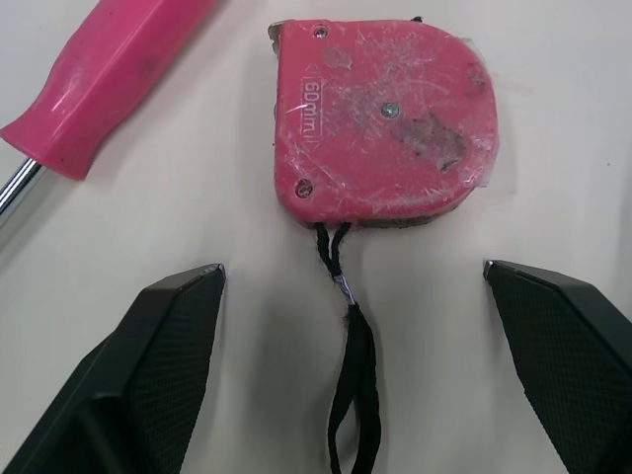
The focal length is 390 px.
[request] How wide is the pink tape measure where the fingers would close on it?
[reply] 5.3 cm
